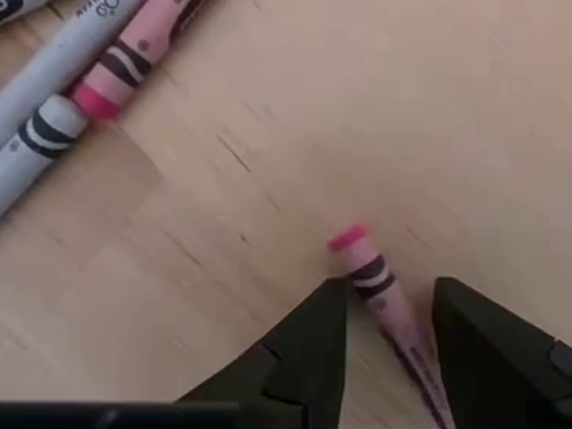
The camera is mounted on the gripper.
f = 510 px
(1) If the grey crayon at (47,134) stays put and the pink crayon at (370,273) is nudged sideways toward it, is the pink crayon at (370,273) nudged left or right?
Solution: Left.
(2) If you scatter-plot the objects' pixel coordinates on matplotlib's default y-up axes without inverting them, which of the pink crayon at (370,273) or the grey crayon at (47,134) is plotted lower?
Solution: The grey crayon.
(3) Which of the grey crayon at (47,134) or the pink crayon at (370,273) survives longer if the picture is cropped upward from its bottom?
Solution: The grey crayon.
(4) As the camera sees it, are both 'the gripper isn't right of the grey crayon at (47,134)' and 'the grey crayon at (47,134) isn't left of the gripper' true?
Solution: No.
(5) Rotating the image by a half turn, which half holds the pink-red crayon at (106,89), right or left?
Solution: Right.
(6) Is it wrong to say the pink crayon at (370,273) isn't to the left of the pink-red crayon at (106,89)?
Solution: No.
